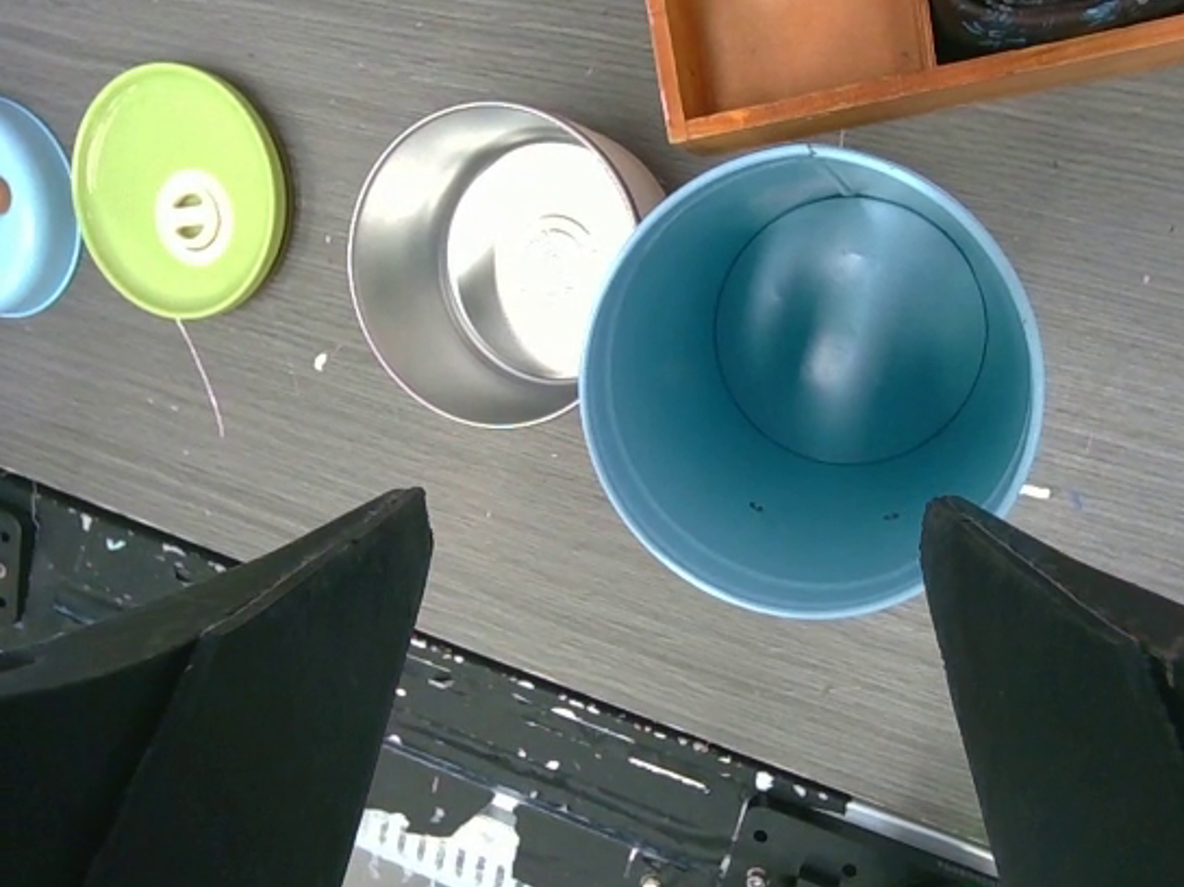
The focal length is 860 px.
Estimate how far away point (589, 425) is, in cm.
20.5
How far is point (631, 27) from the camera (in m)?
0.338
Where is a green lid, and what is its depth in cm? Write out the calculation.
Pixel: (177, 161)
Opposite edges: (179, 66), (179, 318)
Apparent size = 318 - 66 = 252 px
Actual size: about 11.3 cm
Depth = focal length * actual size / apparent size = 860 * 11.3 / 252 = 38.6 cm
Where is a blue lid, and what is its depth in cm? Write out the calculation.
Pixel: (40, 242)
Opposite edges: (40, 120), (40, 309)
Apparent size = 309 - 120 = 189 px
Actual size: about 9.3 cm
Depth = focal length * actual size / apparent size = 860 * 9.3 / 189 = 42.3 cm
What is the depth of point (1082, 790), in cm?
8.6
